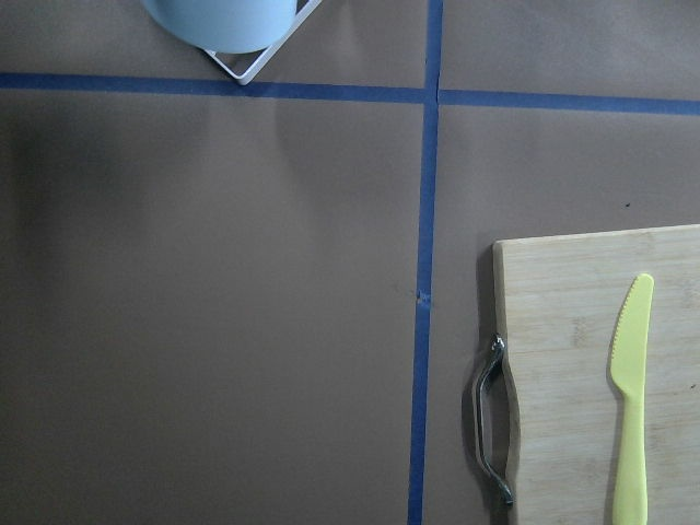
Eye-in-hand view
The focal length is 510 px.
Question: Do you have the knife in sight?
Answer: yep

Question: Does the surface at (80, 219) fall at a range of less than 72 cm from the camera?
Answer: yep

